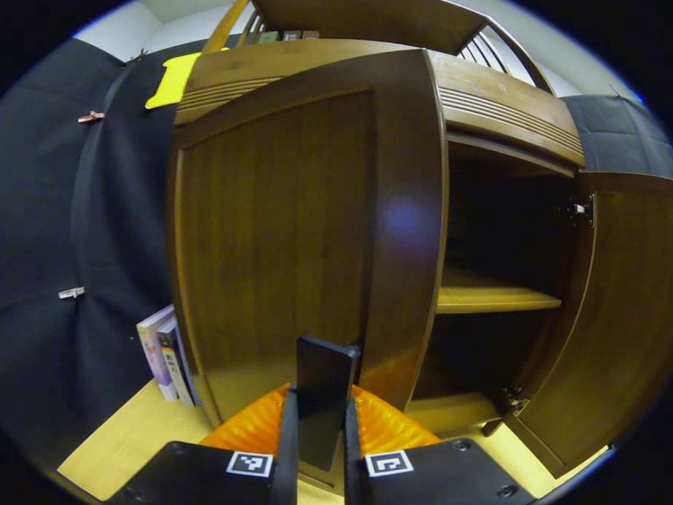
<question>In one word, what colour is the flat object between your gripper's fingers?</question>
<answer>Black</answer>
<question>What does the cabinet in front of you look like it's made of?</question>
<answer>Brown varnished wood</answer>
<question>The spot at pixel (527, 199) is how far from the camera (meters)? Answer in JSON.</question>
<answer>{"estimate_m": 0.366}</answer>
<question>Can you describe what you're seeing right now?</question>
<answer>My gripper, with orange pads, is in front of a brown wooden cabinet with its right door open onto empty shelves, with some books standing to the left and dark cloth hanging behind.</answer>
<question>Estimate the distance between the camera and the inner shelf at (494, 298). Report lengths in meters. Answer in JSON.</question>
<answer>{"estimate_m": 0.298}</answer>
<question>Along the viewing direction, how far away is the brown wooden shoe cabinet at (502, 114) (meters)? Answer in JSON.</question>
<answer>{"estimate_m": 0.222}</answer>
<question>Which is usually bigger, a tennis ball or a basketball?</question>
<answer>A basketball</answer>
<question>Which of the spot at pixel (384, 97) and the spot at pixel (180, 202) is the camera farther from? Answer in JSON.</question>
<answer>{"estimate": "spot at pixel (180, 202)"}</answer>
